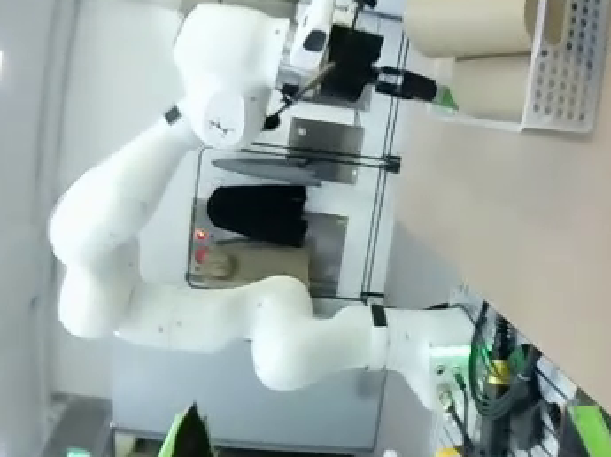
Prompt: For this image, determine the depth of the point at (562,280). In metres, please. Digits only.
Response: 0.55

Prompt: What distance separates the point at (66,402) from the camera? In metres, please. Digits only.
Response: 4.48

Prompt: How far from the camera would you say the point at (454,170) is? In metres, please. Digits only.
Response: 0.90

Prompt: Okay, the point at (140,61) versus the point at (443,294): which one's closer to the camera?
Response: point at (443,294)

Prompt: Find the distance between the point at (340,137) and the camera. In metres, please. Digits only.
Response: 4.38

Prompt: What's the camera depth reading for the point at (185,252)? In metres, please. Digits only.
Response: 4.38

